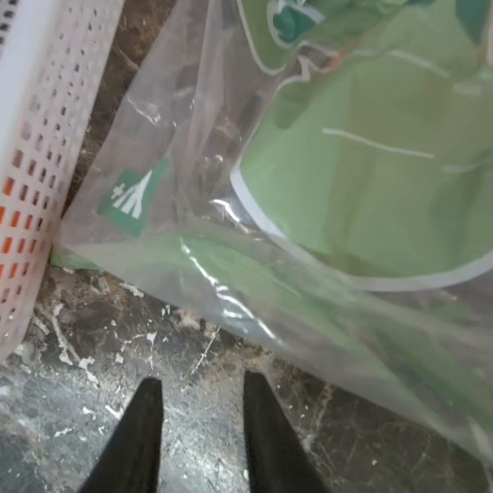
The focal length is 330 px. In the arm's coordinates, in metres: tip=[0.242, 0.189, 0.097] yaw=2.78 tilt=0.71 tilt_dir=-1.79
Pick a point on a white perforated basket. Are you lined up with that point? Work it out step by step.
White perforated basket: pixel (18, 117)
Where the gripper would land, going straight down: (223, 346)
Gap right in the picture ≈ -0.059 m
Gap up in the picture ≈ 0.077 m
Picture right, in the arm's axes = (cos(yaw), sin(yaw)) = (cos(2.78), sin(2.78)) = (-0.935, 0.354)
Picture up, in the arm's axes = (-sin(yaw), cos(yaw)) = (-0.354, -0.935)
Move = gap right · picture right + gap up · picture up = -0.059 · (-0.935, 0.354) + 0.077 · (-0.354, -0.935) = (0.028, -0.093) m
Target = tip + move = (0.242, 0.189) + (0.028, -0.093) = (0.270, 0.096) m
Length of the move = √(0.028² + (-0.093)²) = 0.097 m
Lined up (within 0.02 m)? 0.097 ≥ 0.02, so no
